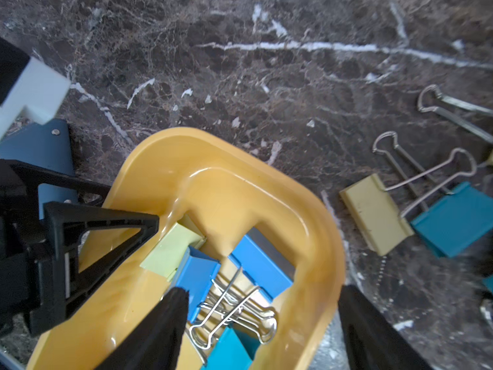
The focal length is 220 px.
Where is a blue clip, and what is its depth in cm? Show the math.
Location: (267, 268)
Edge pixels: (240, 241), (285, 289)
Span in the image = √((285 − 240)² + (289 − 241)²) = 66 px
Real span ≈ 4.9 cm
Distance from the camera = focal length × real span ÷ span in the image = 220 × 4.9 ÷ 66 = 16.3 cm
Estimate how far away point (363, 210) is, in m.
0.165
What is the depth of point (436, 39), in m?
0.185
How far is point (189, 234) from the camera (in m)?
0.195
